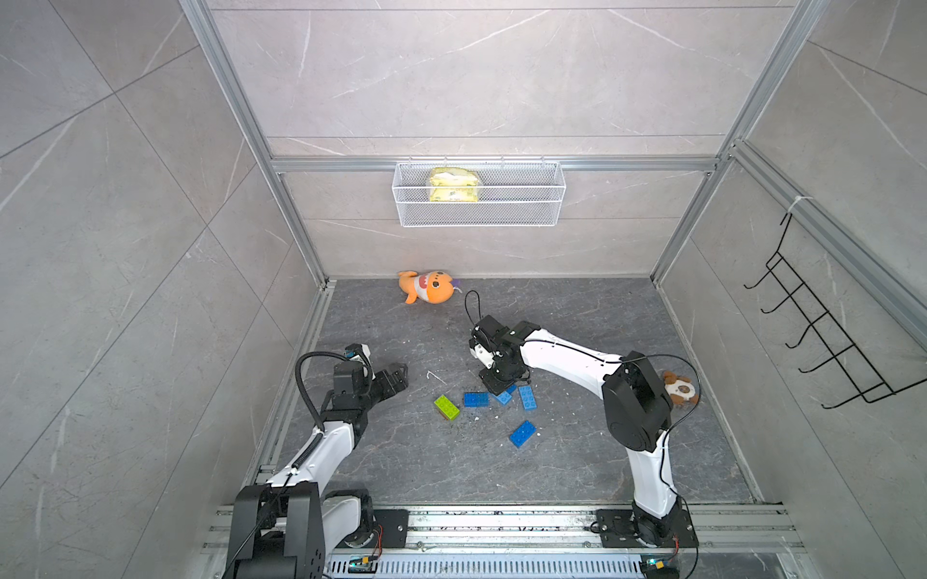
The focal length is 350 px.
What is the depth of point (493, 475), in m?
0.825
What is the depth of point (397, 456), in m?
0.854
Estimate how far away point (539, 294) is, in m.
1.192
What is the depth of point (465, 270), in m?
1.252
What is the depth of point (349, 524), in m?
0.610
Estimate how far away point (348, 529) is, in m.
0.609
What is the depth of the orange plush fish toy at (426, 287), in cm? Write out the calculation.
Endpoints: (400, 287), (453, 287)
Actual size ≈ 17.9 cm
Size in the image = 453 - 400 = 53 px
Depth = focal length · actual size / size in the image = 350 · 17.9 / 53 = 118.2 cm
